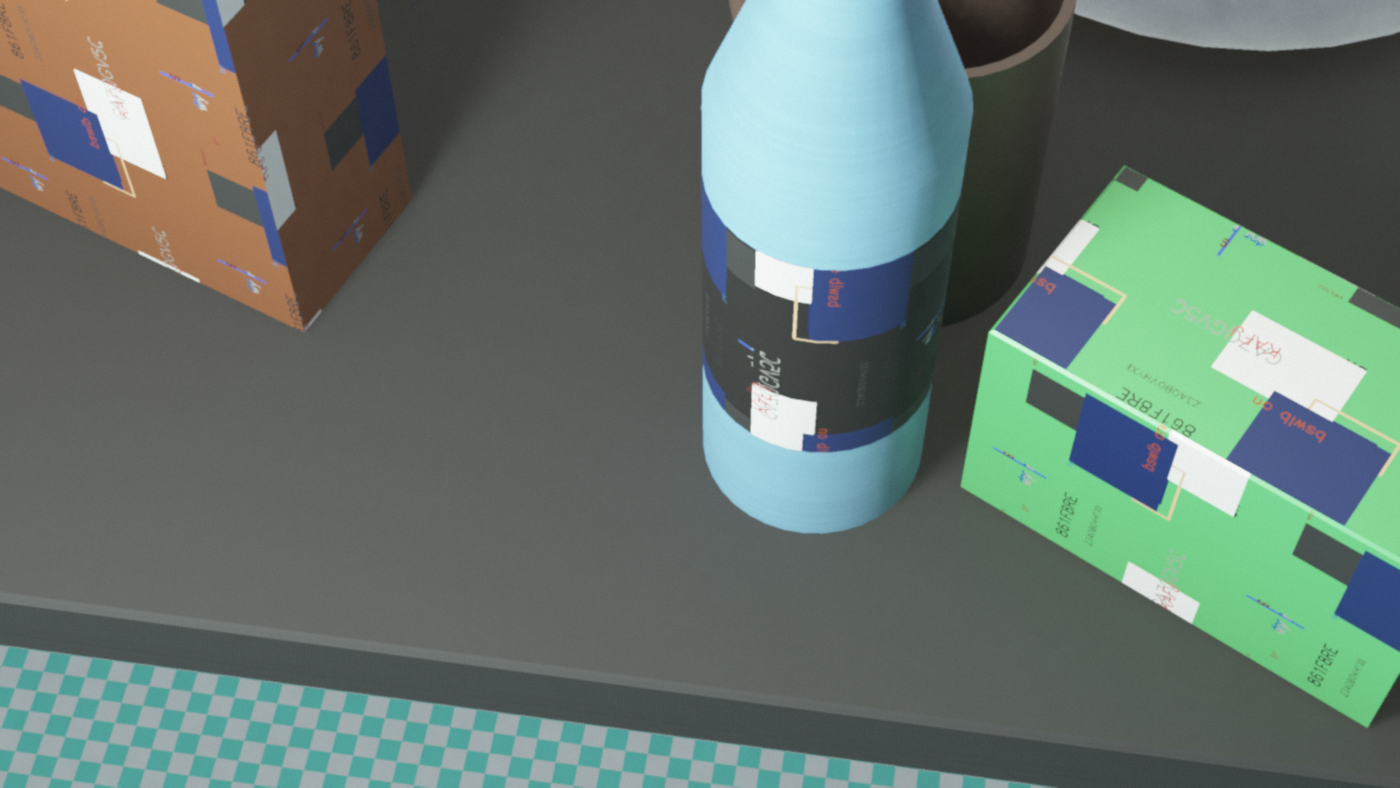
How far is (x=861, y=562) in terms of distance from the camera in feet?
1.874

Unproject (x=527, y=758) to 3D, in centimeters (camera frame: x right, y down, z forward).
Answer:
(-12.4, 26.3, 156.1)

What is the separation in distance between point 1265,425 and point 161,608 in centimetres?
28.3

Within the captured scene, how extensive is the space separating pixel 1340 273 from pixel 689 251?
0.188 metres

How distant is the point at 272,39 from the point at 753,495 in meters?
0.169

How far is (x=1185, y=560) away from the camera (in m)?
0.541

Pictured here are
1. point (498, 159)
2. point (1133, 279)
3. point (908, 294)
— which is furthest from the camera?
point (498, 159)

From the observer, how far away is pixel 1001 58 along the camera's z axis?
604 mm

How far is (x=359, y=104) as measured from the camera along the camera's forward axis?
0.586 metres

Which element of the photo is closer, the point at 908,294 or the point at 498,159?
the point at 908,294

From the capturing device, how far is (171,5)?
515mm

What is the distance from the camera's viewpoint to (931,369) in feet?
1.786

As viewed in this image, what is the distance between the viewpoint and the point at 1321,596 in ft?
1.692

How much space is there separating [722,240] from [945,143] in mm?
59

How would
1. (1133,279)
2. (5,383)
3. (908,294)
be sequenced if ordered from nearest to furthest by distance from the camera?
(908,294) → (1133,279) → (5,383)

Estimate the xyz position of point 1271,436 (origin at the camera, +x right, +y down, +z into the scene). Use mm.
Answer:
(134, 10, 506)

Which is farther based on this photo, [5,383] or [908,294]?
[5,383]

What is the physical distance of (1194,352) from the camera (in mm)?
520

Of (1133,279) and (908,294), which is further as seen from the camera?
(1133,279)

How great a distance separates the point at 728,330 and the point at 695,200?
0.420 feet

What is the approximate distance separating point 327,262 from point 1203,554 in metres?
0.252

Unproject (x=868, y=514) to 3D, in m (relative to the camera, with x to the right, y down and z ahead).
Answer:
(0.045, 0.032, 0.575)

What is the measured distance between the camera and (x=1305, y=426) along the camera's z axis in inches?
19.99
